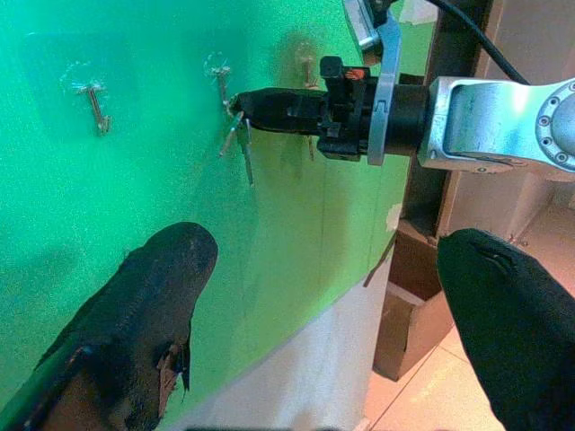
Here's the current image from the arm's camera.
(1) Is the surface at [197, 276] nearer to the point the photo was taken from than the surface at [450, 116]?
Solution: Yes
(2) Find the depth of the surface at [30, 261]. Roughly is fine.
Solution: 19 cm
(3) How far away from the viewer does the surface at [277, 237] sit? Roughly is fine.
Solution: 34 cm
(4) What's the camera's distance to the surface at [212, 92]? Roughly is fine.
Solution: 24 cm
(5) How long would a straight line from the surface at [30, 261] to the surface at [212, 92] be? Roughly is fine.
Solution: 14 cm
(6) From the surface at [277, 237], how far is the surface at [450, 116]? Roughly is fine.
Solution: 19 cm
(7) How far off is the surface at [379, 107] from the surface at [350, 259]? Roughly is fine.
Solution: 29 cm
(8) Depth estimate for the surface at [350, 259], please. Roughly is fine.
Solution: 48 cm
